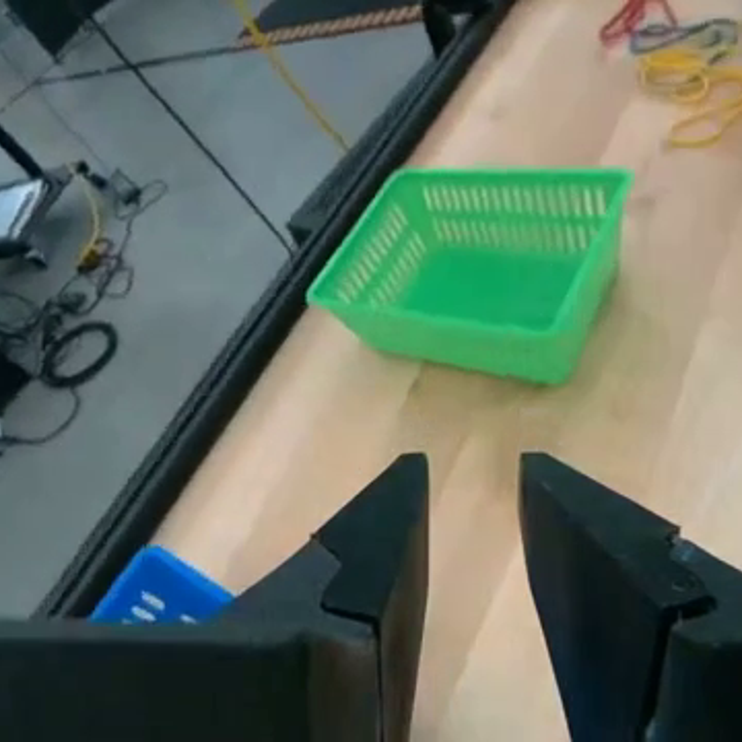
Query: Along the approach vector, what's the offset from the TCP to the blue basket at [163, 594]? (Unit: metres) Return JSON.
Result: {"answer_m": 0.158}
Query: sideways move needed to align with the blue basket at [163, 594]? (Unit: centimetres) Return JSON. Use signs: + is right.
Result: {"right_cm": -12.6}
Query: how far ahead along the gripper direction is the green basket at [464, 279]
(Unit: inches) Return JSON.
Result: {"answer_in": 12.3}
